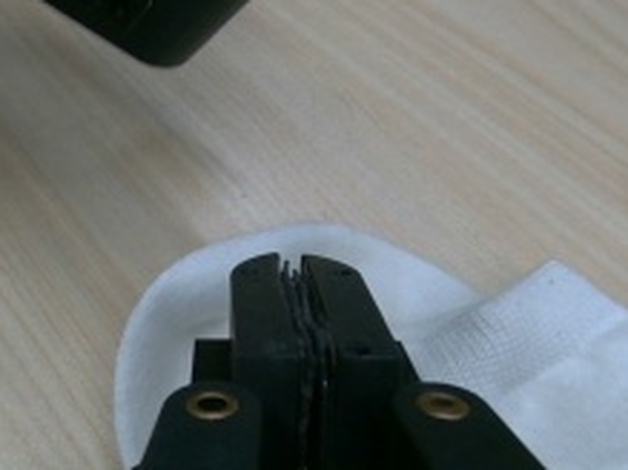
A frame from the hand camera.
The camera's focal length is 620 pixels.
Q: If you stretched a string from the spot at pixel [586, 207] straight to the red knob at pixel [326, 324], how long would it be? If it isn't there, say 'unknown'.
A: unknown
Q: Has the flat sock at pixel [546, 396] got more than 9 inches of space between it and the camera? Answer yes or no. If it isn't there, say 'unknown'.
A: No
